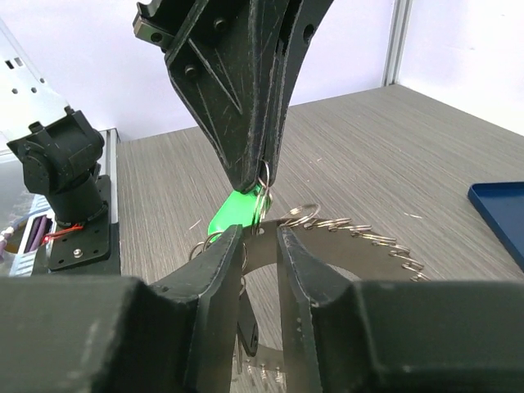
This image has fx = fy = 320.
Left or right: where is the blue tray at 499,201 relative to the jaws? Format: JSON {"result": "right"}
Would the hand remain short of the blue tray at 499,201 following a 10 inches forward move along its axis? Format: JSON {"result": false}
